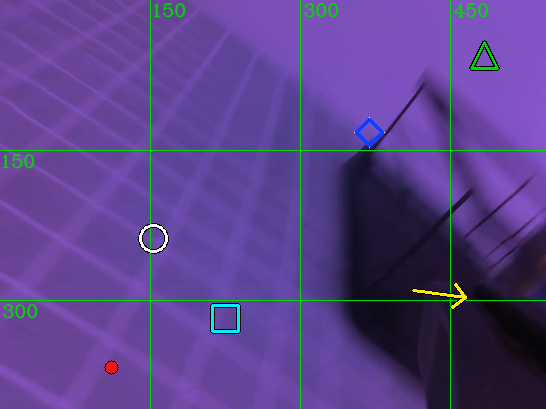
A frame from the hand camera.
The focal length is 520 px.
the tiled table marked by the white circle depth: 13 inches
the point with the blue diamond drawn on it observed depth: 31 inches
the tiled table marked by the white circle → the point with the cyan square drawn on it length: 3 inches
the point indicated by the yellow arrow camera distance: 4 inches
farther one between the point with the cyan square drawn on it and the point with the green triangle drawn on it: The point with the green triangle drawn on it
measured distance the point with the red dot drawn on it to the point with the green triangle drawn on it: 26 inches
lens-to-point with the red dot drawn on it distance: 10 inches
